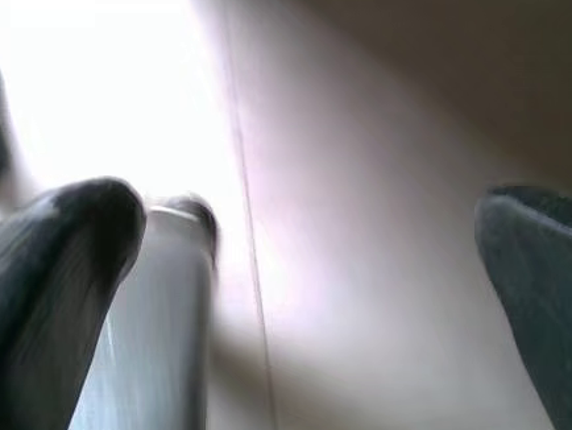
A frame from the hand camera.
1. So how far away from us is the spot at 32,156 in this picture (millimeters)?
626 mm
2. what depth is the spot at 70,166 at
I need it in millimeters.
631 mm
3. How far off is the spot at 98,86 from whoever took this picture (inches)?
24.2 in
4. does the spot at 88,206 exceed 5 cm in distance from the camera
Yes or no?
yes
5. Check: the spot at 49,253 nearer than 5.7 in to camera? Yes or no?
yes
